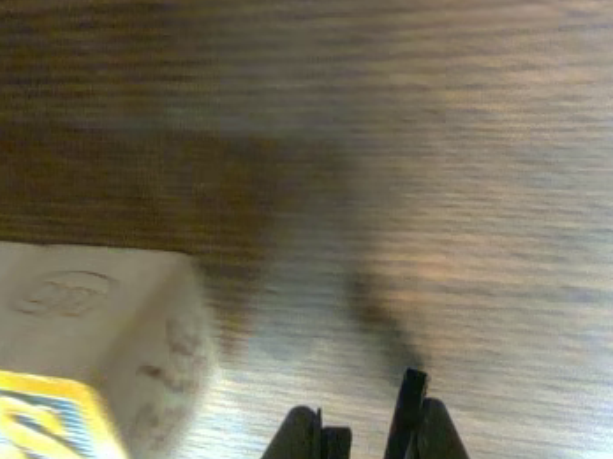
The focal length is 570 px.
I'd like to know which is nearer the camera: pixel 346,36 or pixel 236,326.
Pixel 346,36
So how far away from us is pixel 414,9 in this picture? Spell it out.
Seven centimetres
does pixel 108,169 sit further than 4 centimetres away from the lens
Yes
Distance, pixel 414,9 to pixel 236,326? Spell it out.
Six centimetres
Depth to pixel 247,284, please. Spell it out.
Ten centimetres
